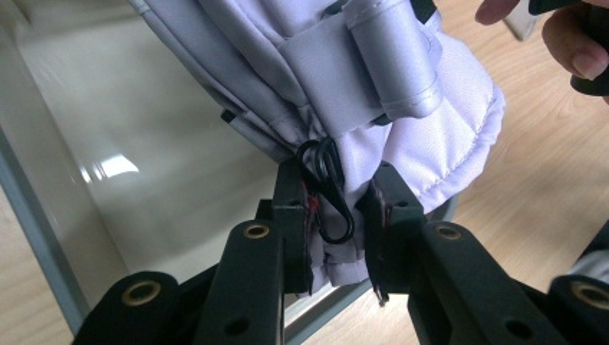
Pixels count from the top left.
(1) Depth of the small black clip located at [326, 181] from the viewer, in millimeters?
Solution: 90 mm
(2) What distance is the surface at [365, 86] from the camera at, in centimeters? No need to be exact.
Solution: 8 cm
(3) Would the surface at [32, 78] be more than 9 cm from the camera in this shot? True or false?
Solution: true
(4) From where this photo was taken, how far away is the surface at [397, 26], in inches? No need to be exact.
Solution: 3 in
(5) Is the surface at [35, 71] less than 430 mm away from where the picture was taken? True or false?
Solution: true
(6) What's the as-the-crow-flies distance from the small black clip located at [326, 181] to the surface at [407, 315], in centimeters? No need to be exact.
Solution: 19 cm
